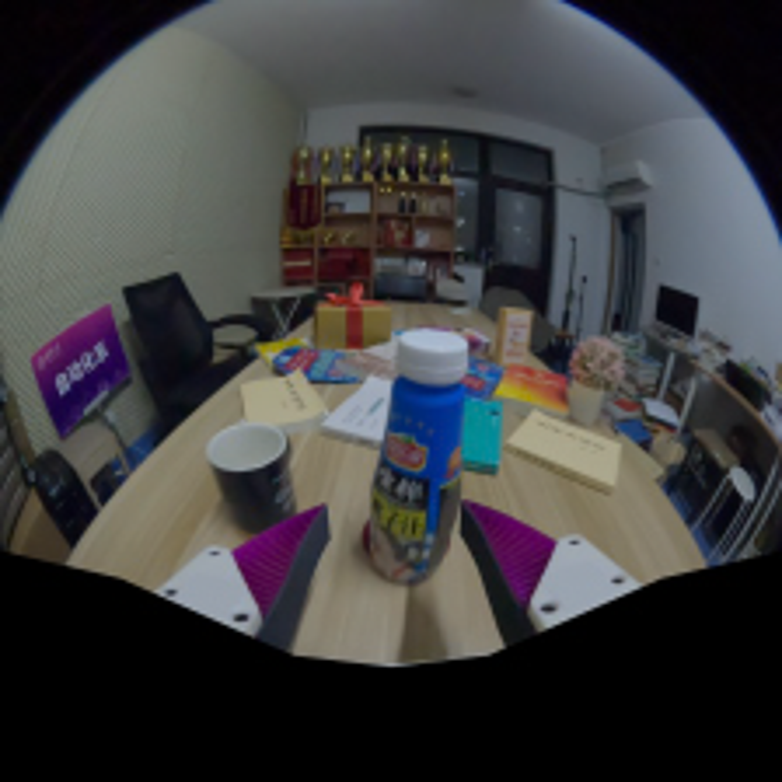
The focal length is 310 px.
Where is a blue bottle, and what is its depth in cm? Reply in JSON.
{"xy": [417, 487], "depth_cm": 18.3}
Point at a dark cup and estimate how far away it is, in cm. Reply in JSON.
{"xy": [263, 490], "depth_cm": 24.2}
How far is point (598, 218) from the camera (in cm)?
278.3
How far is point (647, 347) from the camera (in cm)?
202.9
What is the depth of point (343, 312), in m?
0.77
